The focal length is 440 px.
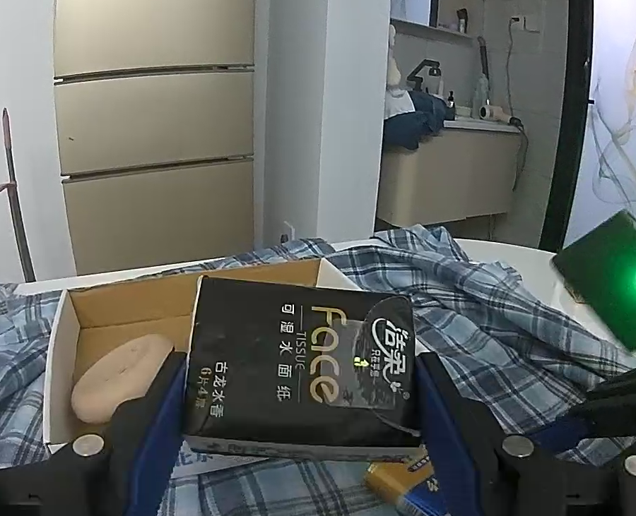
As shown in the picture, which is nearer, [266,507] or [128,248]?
[266,507]

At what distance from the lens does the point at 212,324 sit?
0.378ft

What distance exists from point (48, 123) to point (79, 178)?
0.53m

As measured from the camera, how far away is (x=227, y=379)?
10.7 centimetres

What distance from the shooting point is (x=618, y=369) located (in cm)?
26.7

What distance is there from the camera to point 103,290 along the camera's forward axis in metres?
0.33

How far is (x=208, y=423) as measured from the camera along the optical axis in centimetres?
10.0

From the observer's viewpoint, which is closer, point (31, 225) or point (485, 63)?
point (31, 225)

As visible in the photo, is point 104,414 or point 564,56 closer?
point 104,414

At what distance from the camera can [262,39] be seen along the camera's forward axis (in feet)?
5.03

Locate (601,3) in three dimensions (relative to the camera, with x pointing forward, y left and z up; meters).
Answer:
(1.392, -1.288, 1.126)

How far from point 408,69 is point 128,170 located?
139.0 cm

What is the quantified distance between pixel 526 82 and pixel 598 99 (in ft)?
1.28

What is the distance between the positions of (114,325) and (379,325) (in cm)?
29.7

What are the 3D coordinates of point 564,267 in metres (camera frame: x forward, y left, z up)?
(0.112, -0.072, -0.003)

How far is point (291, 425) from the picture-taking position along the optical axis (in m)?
0.10

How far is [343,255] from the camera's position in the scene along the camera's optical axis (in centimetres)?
46.9
